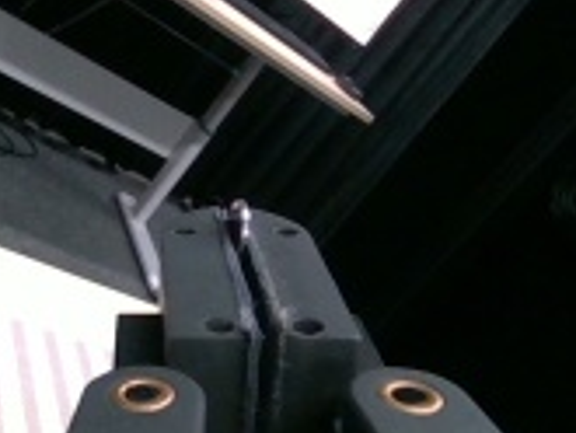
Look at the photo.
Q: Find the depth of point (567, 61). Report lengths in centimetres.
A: Depth: 175.3 cm.
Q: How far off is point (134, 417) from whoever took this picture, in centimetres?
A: That's 6.6 cm.
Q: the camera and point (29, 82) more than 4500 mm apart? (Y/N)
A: N
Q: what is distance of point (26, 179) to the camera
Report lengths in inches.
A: 84.0 in.
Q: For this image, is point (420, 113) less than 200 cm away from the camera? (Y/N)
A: N
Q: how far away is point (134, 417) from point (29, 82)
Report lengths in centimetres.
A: Approximately 210.8 cm.
